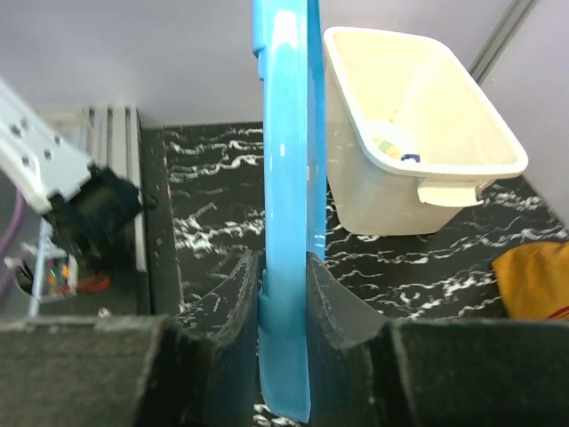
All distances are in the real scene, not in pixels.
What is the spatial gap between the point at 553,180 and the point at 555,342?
2.637ft

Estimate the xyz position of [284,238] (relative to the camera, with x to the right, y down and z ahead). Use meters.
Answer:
(-0.001, 0.008, 0.129)

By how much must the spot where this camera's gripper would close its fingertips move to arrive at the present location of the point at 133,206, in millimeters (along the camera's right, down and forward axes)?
(-165, -31, 226)

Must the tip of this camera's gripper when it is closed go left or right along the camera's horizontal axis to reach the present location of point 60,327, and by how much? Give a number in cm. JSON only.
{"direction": "left", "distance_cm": 2.1}

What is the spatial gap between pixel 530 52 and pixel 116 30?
0.753m

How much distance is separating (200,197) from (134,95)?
244mm

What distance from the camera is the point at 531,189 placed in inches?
27.59

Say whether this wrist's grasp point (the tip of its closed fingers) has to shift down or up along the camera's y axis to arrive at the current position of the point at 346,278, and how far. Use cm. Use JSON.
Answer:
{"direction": "down", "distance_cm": 7.0}

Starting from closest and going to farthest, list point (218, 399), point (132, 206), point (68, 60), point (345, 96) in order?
1. point (218, 399)
2. point (132, 206)
3. point (345, 96)
4. point (68, 60)

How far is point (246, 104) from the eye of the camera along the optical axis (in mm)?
697

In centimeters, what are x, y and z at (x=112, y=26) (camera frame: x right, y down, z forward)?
(-26.6, -28.9, 52.1)

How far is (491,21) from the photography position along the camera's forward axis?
0.688m

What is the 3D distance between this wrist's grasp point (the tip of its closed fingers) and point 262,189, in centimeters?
43.7

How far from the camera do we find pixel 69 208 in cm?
32.9

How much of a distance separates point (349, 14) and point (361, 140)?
1.042 feet

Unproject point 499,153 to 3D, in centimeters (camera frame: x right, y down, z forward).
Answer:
(29.4, -8.9, 48.0)

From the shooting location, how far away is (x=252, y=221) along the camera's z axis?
0.536 meters

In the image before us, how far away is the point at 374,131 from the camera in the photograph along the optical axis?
0.712 metres

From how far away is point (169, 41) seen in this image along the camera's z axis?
55.9cm

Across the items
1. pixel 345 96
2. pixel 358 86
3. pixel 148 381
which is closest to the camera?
pixel 148 381

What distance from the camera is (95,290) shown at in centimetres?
42.5

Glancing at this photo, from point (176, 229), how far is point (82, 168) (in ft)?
0.591

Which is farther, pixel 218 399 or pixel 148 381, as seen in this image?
pixel 218 399

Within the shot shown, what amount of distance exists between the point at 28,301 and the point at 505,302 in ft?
2.137

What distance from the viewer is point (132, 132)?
601 mm

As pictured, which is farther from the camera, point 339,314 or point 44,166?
point 44,166
